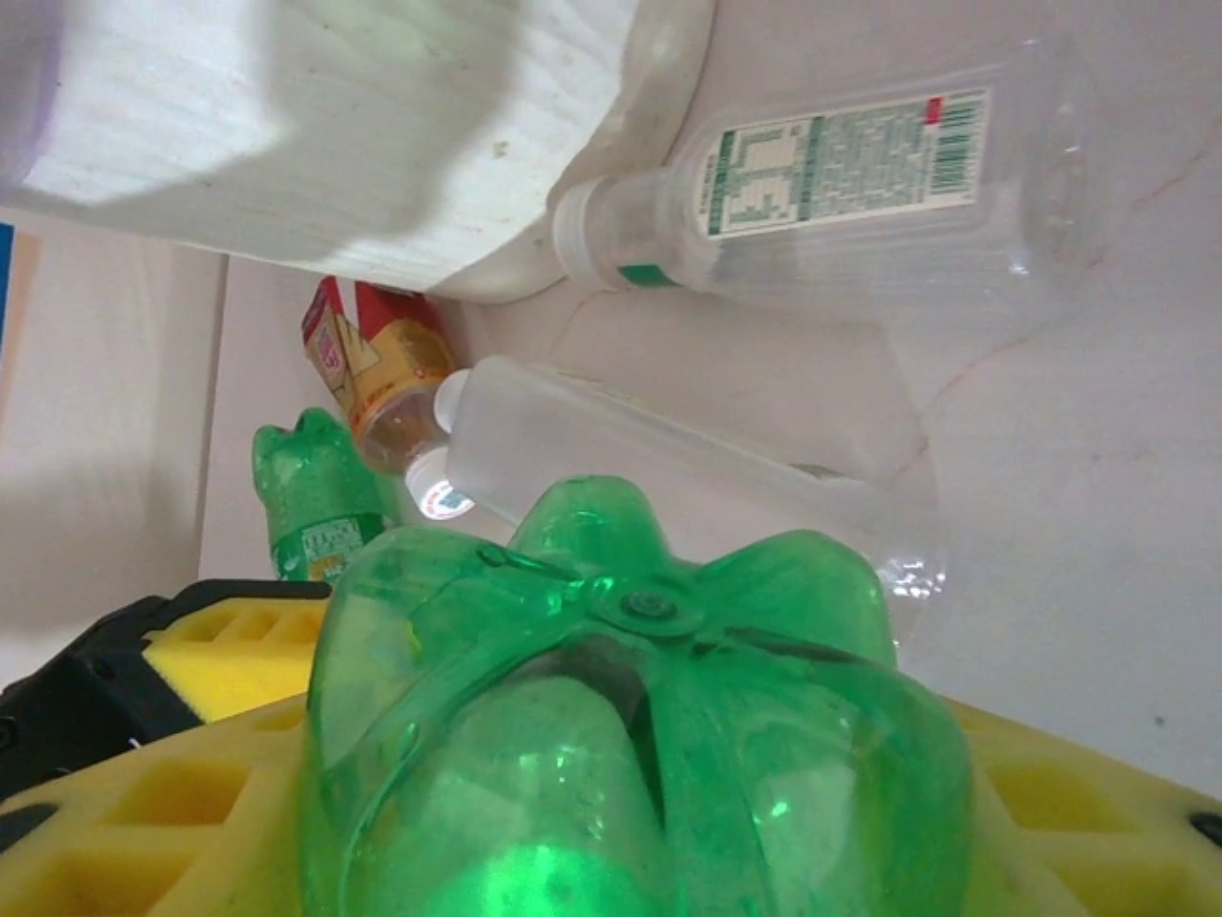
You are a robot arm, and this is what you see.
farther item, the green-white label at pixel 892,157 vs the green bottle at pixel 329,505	the green bottle
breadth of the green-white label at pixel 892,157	2.7 cm
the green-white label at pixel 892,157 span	7.5 cm
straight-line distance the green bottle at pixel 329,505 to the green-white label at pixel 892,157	29.6 cm
